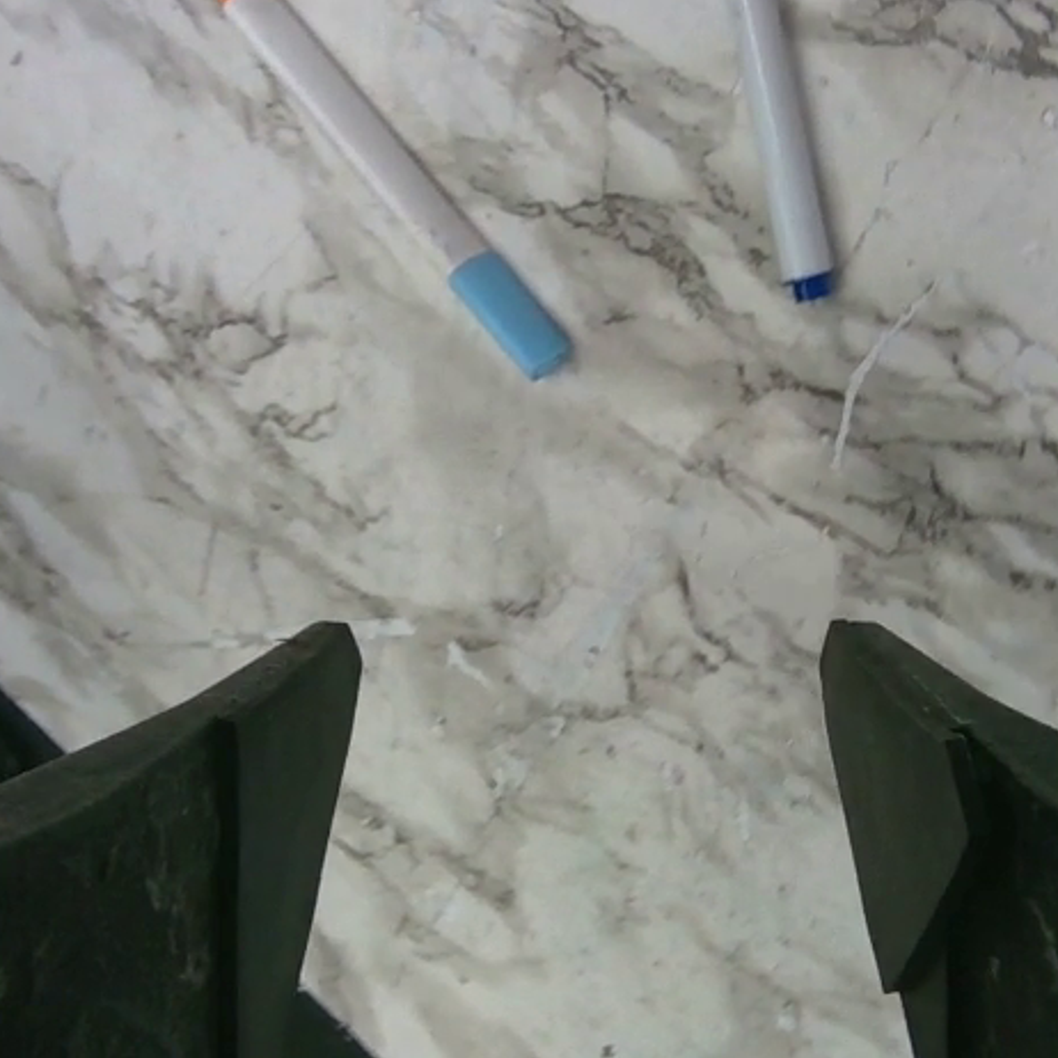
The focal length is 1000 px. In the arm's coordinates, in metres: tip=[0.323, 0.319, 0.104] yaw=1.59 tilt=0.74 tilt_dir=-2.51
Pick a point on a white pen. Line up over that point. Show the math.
White pen: pixel (484, 280)
Where the gripper would land: (779, 501)
Error right in the image ≈ -0.069 m
Error up in the image ≈ 0.046 m
Image right, in the arm's axes = (cos(yaw), sin(yaw)) = (cos(1.59), sin(1.59)) = (-0.019, 1.000)
Image up, in the arm's axes = (-sin(yaw), cos(yaw)) = (-1.000, -0.019)
Move = error right × image right + error up × image up = -0.069 × (-0.019, 1.000) + 0.046 × (-1.000, -0.019) = (-0.045, -0.070) m
Goal = tip + move = (0.323, 0.319) + (-0.045, -0.070) = (0.278, 0.249) m
Length of the move = √((-0.045)² + (-0.070)²) = 0.083 m
Lined up before moving (within 0.02 m)? 0.083 ≥ 0.02, so no
